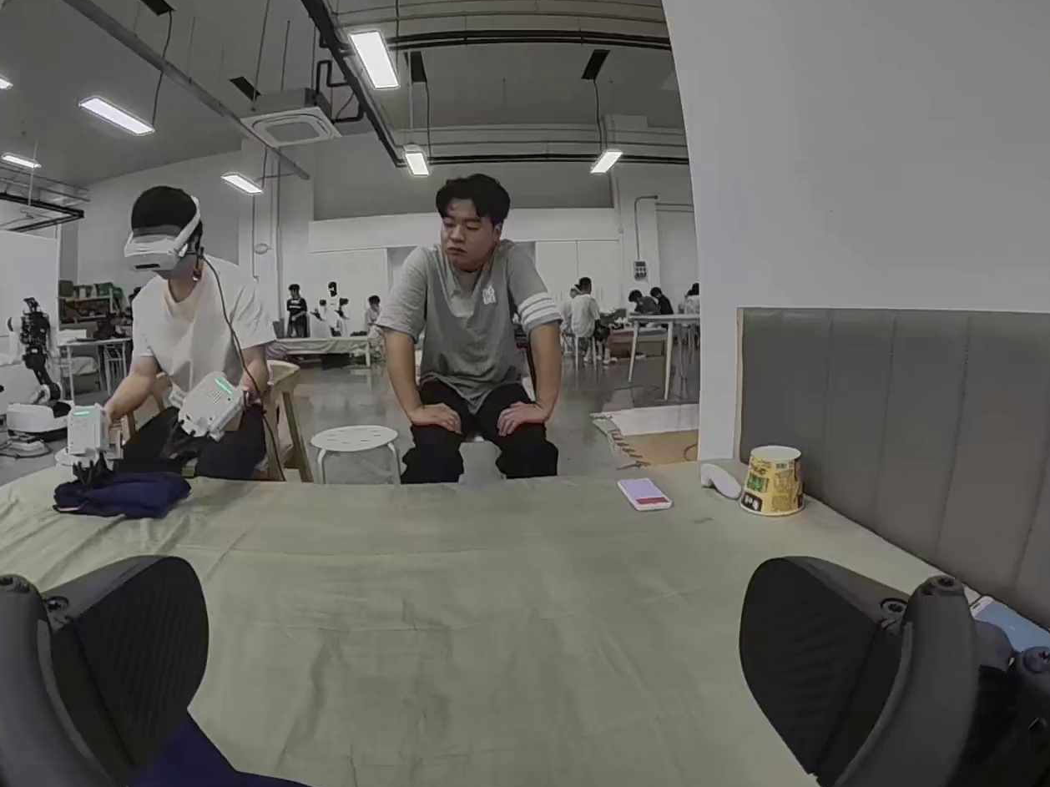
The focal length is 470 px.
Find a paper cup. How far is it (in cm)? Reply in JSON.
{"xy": [771, 491], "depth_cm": 73.5}
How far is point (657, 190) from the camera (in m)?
8.146
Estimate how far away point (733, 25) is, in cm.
104.5
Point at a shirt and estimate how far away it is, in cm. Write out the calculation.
Location: (466, 312)
Endpoints: (402, 267), (516, 345)
Apparent size = sqrt((516 - 402)^2 + (345 - 267)^2) = 138 px
Actual size: about 42.5 cm
Depth = focal length * actual size / apparent size = 470 * 42.5 / 138 = 144.7 cm
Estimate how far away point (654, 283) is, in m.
8.002
